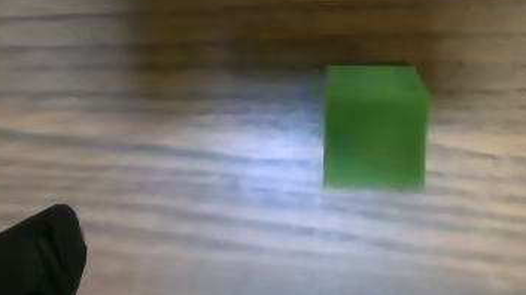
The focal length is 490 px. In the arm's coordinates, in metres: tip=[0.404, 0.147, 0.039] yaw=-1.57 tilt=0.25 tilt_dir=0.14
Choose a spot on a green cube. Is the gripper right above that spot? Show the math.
Green cube: at (374, 128)
Spot straight below the gripper: (323, 174)
Gap right in the picture ≈ 0.013 m
Gap up in the picture ≈ 0.013 m
Picture right, in the arm's axes = (cos(yaw), sin(yaw)) = (cos(-1.57), sin(-1.57)) = (0.001, -1.000)
Picture up, in the arm's axes = (-sin(yaw), cos(yaw)) = (1.000, 0.001)
Move = gap right × picture right + gap up × picture up = 0.013 × (0.001, -1.000) + 0.013 × (1.000, 0.001) = (0.013, -0.013) m
Goal = tip + move = (0.404, 0.147) + (0.013, -0.013) = (0.417, 0.134) m
Length of the move = √(0.013² + (-0.013)²) = 0.018 m
Lined up (within 0.02 m)? 0.018 < 0.02, so yes
